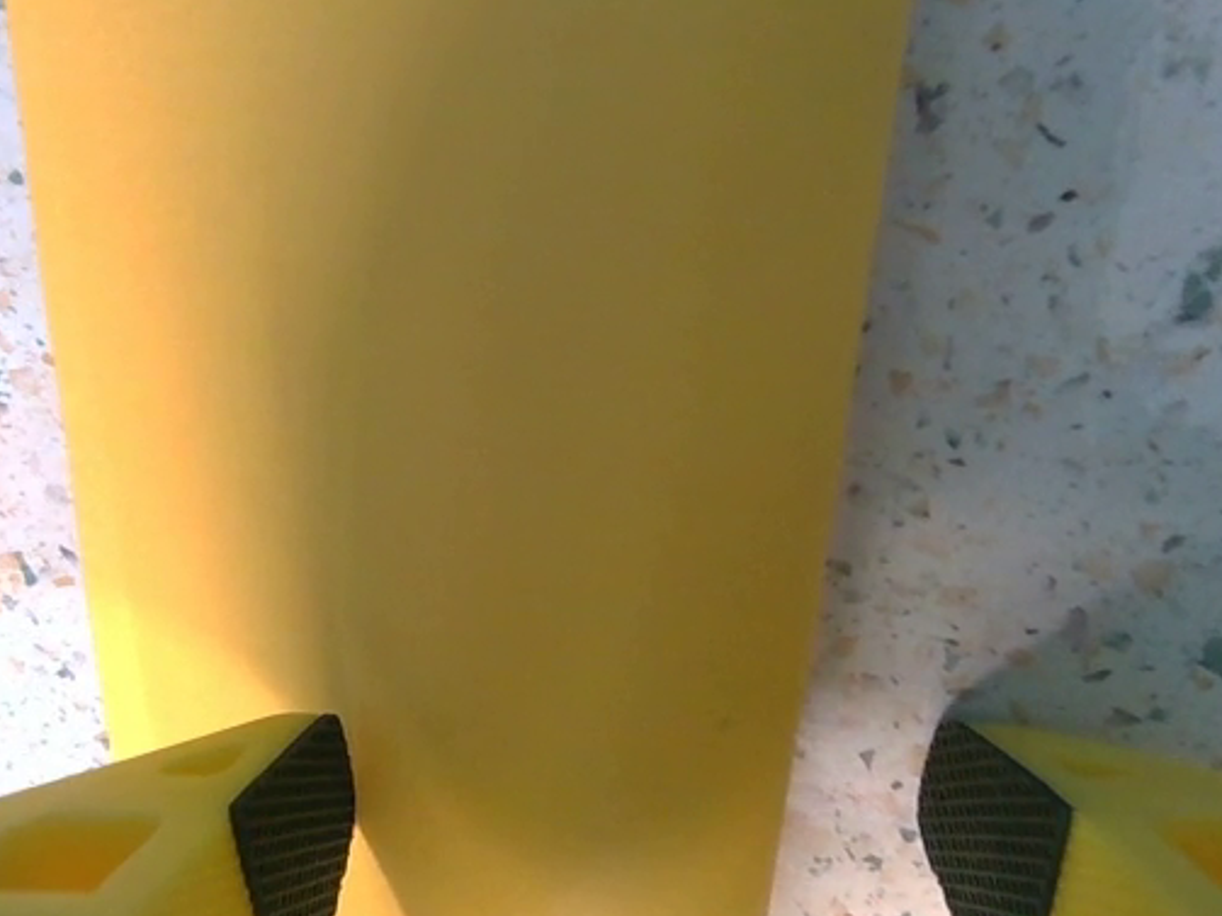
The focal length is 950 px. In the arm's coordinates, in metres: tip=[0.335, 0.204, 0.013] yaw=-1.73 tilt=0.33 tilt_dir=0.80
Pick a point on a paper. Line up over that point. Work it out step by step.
Paper: pixel (460, 144)
Spot straight below the gripper: (649, 756)
Gap right in the picture ≈ -0.015 m
Gap up in the picture ≈ 0.058 m
Picture right, in the arm's axes = (cos(yaw), sin(yaw)) = (cos(-1.73), sin(-1.73)) = (-0.159, -0.987)
Picture up, in the arm's axes = (-sin(yaw), cos(yaw)) = (0.987, -0.159)
Move = gap right × picture right + gap up × picture up = -0.015 × (-0.159, -0.987) + 0.058 × (0.987, -0.159) = (0.060, 0.006) m
Target = tip + move = (0.335, 0.204) + (0.060, 0.006) = (0.395, 0.210) m
Distance to move = √(0.060² + 0.006²) = 0.060 m
Lined up before moving (within 0.02 m)? 0.060 ≥ 0.02, so no
